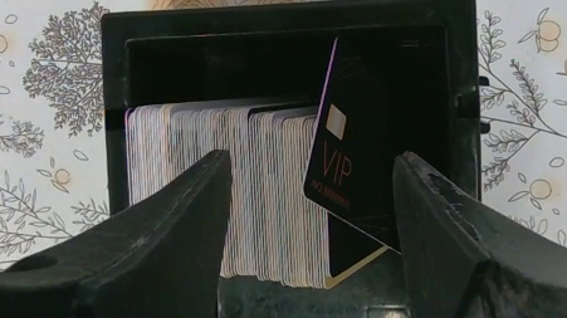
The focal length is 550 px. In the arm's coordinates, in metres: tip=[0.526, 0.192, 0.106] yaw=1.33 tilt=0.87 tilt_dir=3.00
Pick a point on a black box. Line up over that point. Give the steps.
Black box: at (225, 52)
Spot straight below the gripper: (316, 156)
Offset right in the image ≈ -0.034 m
Offset up in the image ≈ 0.033 m
Image right, in the arm's axes = (cos(yaw), sin(yaw)) = (cos(1.33), sin(1.33)) = (0.238, 0.971)
Image up, in the arm's axes = (-sin(yaw), cos(yaw)) = (-0.971, 0.238)
Move = offset right · image right + offset up · image up = -0.034 · (0.238, 0.971) + 0.033 · (-0.971, 0.238) = (-0.040, -0.025) m
New position = tip + move = (0.526, 0.192) + (-0.040, -0.025) = (0.486, 0.167) m
Distance to move = √((-0.040)² + (-0.025)²) = 0.047 m
Lined up before moving (within 0.02 m)? 0.047 ≥ 0.02, so no
